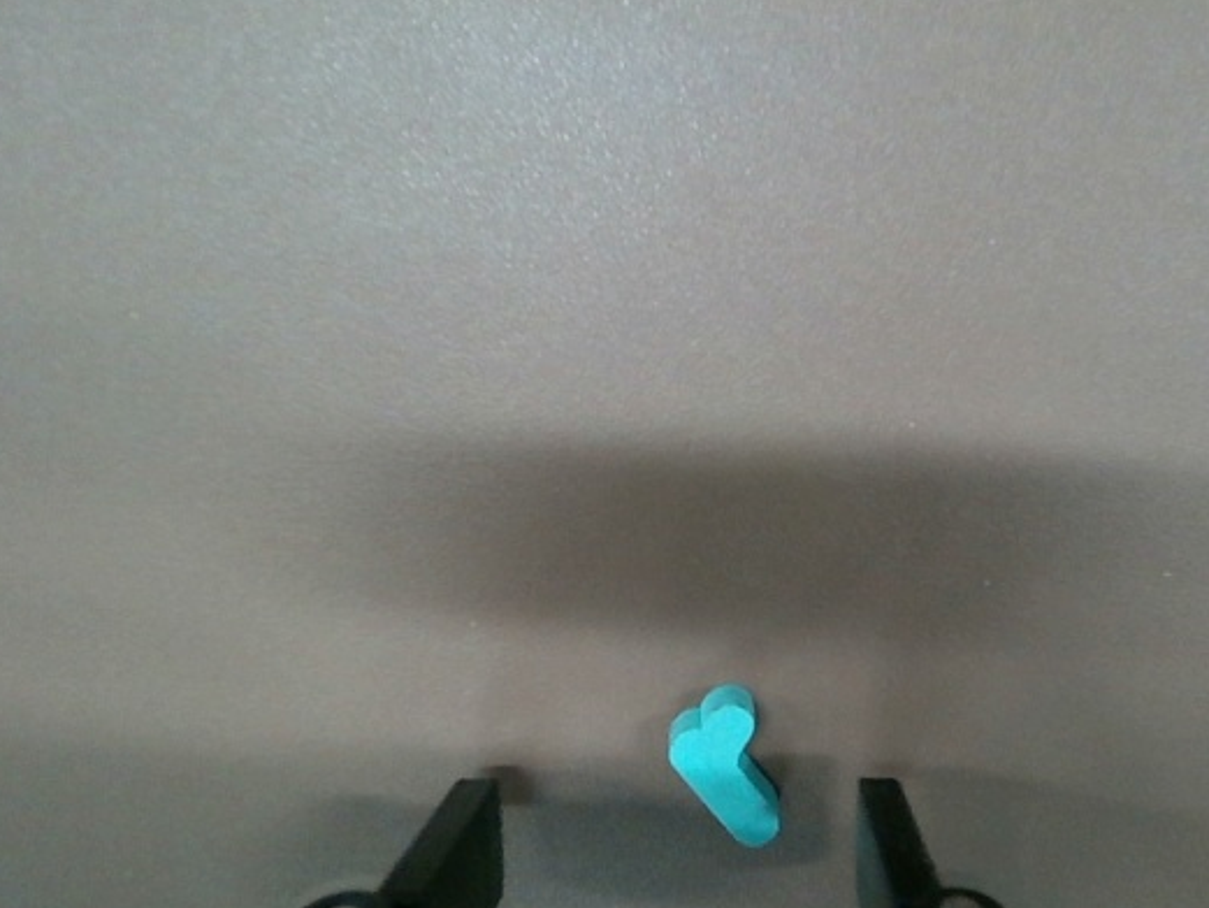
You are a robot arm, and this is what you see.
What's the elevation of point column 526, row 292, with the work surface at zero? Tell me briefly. It's 0 mm up.
